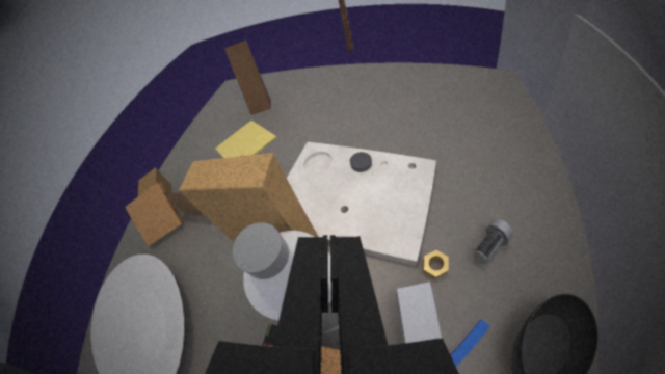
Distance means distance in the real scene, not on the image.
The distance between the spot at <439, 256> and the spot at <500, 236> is 72 millimetres.
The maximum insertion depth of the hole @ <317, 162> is 7 millimetres.
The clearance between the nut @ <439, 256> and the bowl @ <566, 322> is 99 millimetres.
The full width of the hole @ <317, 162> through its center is 41 millimetres.
